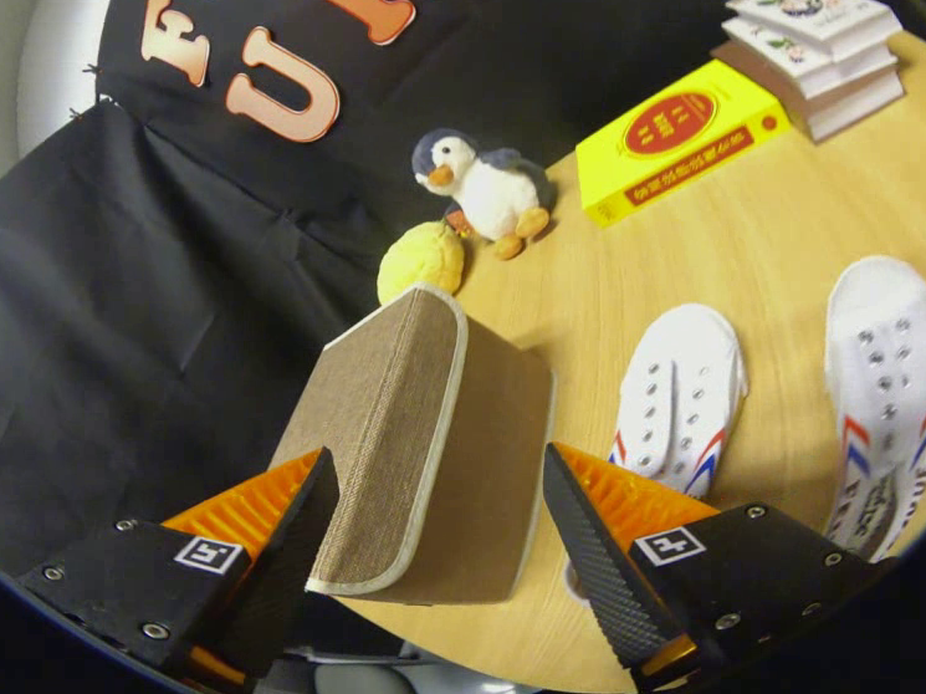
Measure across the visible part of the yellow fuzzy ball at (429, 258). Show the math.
Actual span ≈ 13.9 cm
Opposite edges: (380, 266), (464, 254)
Apparent span = √((464 − 380)² + (266 − 254)²) = 85 px
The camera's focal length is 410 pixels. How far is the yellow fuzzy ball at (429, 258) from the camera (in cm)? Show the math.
Distance from the camera = focal length × actual span / apparent span = 410 × 13.9 / 85 = 67.0 cm
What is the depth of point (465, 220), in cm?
64.3
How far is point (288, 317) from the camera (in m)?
1.13
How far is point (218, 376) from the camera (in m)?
0.94
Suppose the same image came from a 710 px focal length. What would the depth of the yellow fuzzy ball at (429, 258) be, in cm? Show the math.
Distance from the camera = focal length × actual span / apparent span = 710 × 13.9 / 85 = 116.1 cm
